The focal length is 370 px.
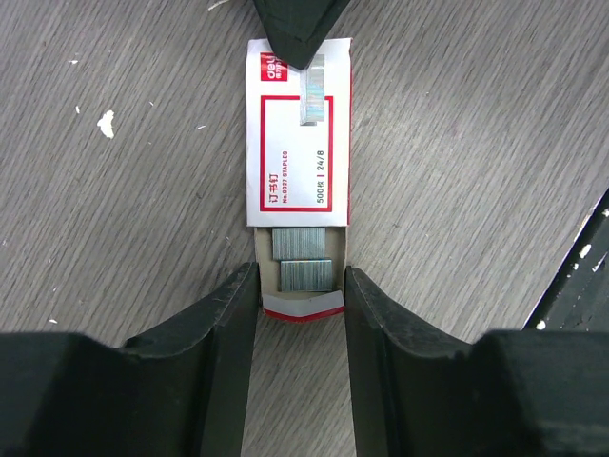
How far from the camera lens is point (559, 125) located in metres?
0.152

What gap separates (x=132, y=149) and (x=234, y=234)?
53 mm

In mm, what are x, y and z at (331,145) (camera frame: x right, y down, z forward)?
(10, -31, 137)

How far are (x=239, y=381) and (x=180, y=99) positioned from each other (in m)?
0.108

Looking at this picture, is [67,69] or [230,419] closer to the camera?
[230,419]

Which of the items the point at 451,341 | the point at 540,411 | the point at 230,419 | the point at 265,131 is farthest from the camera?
the point at 265,131

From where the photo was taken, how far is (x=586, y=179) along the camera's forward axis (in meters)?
0.154

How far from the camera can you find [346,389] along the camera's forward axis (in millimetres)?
156

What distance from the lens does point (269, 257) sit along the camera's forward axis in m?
0.147

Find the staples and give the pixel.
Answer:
(284, 143)

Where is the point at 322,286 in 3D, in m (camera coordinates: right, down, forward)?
(0.007, 0.022, 0.146)

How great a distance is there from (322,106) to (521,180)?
0.089m

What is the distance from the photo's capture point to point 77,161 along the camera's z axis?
147 mm

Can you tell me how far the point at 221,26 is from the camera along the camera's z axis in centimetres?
14.6

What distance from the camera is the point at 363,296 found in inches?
4.21

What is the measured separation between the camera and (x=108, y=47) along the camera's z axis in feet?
0.477

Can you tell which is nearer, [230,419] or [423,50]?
[230,419]

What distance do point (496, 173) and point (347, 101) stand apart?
0.229 feet
